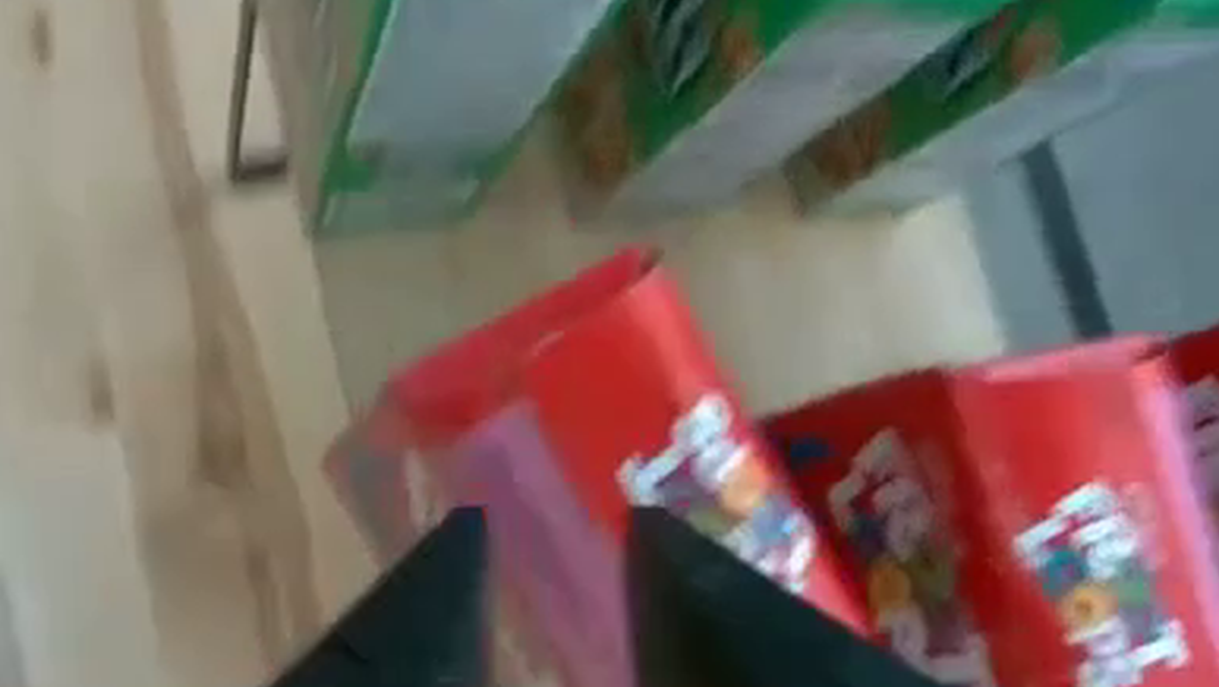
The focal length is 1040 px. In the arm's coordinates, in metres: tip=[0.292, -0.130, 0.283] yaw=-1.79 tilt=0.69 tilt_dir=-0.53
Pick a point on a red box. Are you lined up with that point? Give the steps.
Red box: pixel (562, 420)
Where the gripper would land if lowered straight down: (532, 584)
Error right in the image ~ 0.003 m
Error up in the image ~ 0.020 m
Image right, in the arm's axes = (cos(yaw), sin(yaw)) = (cos(-1.79), sin(-1.79)) = (-0.217, -0.976)
Image up, in the arm's axes = (-sin(yaw), cos(yaw)) = (0.976, -0.217)
Move = error right * image right + error up * image up = 0.003 * (-0.217, -0.976) + 0.020 * (0.976, -0.217) = (0.019, -0.007) m
New position = tip + move = (0.292, -0.130) + (0.019, -0.007) = (0.311, -0.137) m
Distance to move = sqrt(0.019**2 + (-0.007)**2) = 0.02025 m
Lined up (within 0.02 m)? 0.02025 >= 0.02, so no
